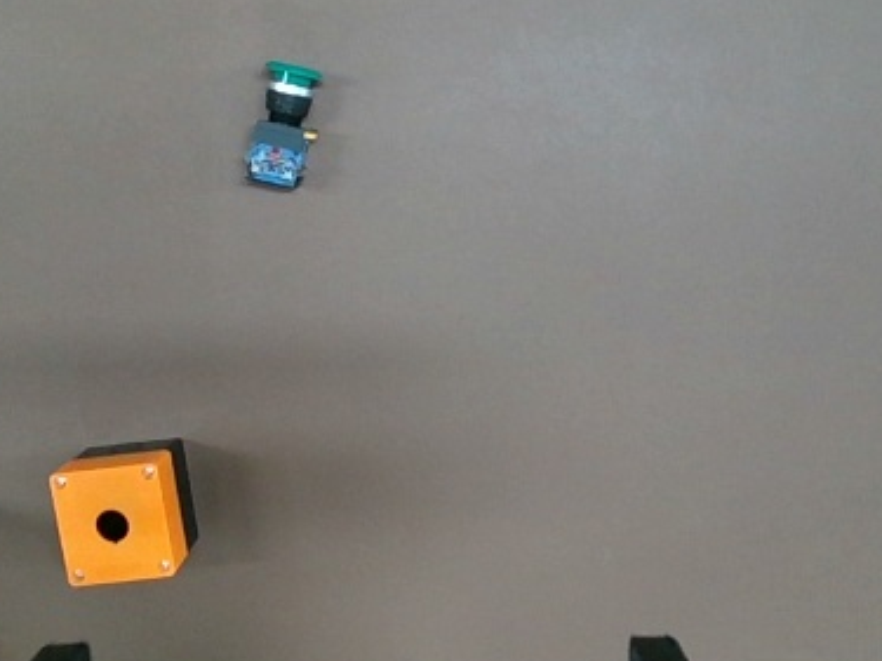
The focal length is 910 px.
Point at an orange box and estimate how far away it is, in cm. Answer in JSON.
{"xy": [125, 518], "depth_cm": 59.4}
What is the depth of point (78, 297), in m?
0.634
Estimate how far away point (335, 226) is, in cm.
62.4
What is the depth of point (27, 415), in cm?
64.7
